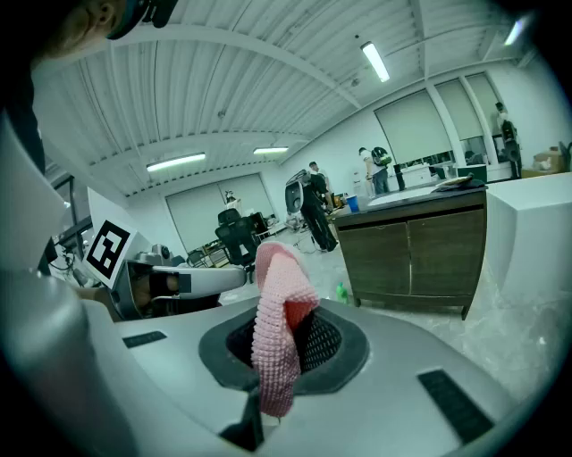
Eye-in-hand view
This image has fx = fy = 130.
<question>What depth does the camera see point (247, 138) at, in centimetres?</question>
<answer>274.4 centimetres</answer>
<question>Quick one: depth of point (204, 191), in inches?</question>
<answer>155.1 inches</answer>
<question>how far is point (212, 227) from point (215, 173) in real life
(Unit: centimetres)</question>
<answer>179.6 centimetres</answer>
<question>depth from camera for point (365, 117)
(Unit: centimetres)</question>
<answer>276.0 centimetres</answer>
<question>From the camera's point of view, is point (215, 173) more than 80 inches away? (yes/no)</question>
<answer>yes</answer>
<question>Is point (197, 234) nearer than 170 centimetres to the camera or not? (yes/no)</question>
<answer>no</answer>
